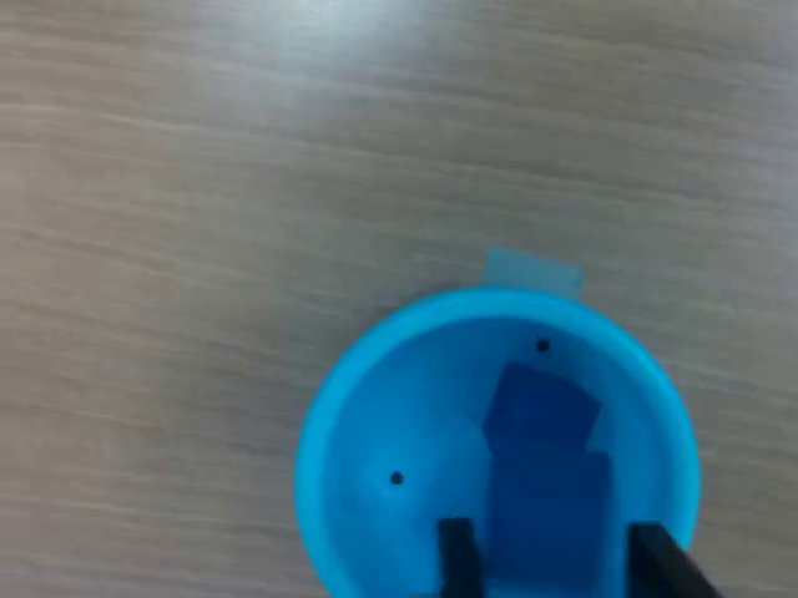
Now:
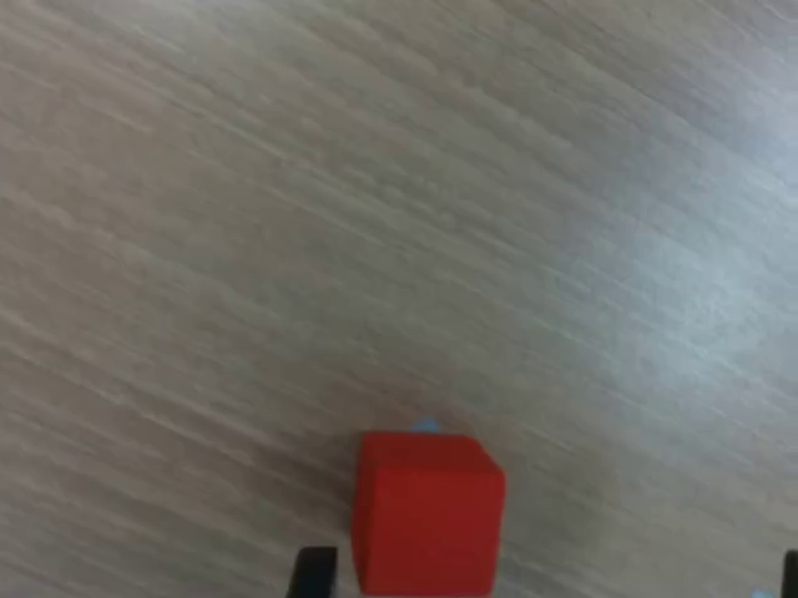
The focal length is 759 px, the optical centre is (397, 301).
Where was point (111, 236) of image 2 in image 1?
[757, 311]
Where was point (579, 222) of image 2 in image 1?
out of view
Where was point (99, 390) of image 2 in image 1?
[768, 399]
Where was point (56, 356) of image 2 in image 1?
[742, 386]
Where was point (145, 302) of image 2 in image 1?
[783, 343]
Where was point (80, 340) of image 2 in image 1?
[752, 374]
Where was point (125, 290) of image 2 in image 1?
[771, 339]
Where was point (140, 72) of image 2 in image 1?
[754, 216]
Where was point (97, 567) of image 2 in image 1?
[789, 499]
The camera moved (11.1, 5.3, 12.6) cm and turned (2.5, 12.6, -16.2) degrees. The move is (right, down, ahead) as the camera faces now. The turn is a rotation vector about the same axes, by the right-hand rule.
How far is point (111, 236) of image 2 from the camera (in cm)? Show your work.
Same point in image 1: (757, 311)
Lens distortion: small
With the camera's turn undone = (757, 311) rotated by (-2.5, -12.6, 16.2) degrees = (552, 413)
Parallax in x = 552 - 111 = 441 px
Pixels from centre = 552 - 397 = 155 px
Depth = (focal length · move right - pixels from centre · move ahead) / parallax = (759 · 11.1 - 155 · 12.6) / 441 = (8424.9 - 1953) / 441 = 6471.9 / 441 = 14.7 cm
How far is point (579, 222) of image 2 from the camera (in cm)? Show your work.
Same point in image 1: out of view, so can't triangulate
Depth ≈ 16.8 cm
